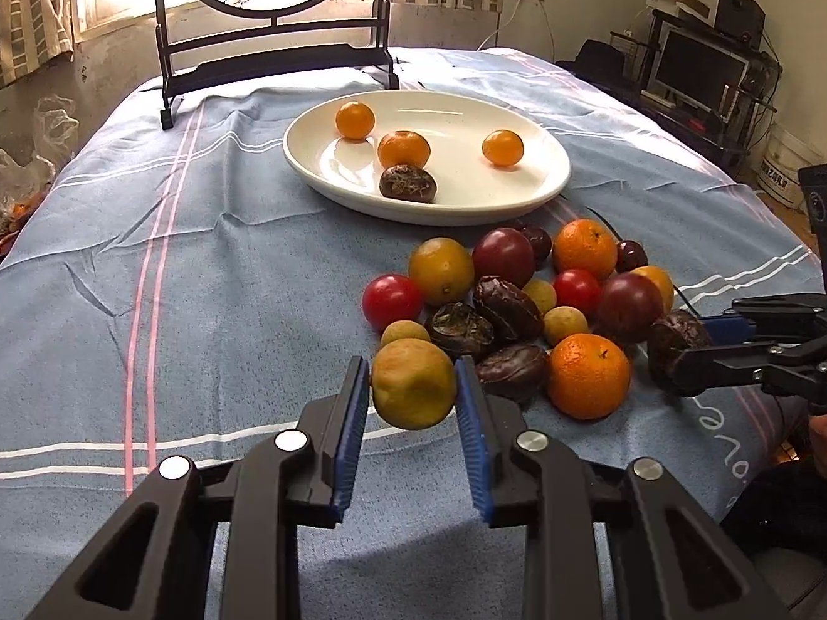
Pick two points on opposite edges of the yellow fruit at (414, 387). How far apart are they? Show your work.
Physical size: about 2.8 cm
Edges: (414, 338), (414, 429)
Apparent size = 429 - 338 = 91 px
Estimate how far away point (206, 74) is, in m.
0.466
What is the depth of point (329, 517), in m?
0.065
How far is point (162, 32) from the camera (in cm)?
38.0
